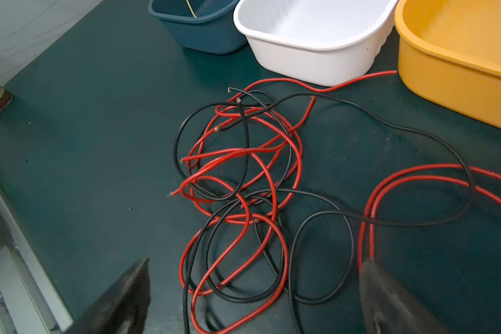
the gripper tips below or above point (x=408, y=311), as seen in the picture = Above.
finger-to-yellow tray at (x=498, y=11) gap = 0.342 m.
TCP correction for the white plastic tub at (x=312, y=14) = 0.085 m to the right, then 0.066 m up.
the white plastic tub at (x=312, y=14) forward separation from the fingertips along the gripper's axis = 0.313 m.
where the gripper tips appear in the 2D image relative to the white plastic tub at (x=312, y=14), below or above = Below.
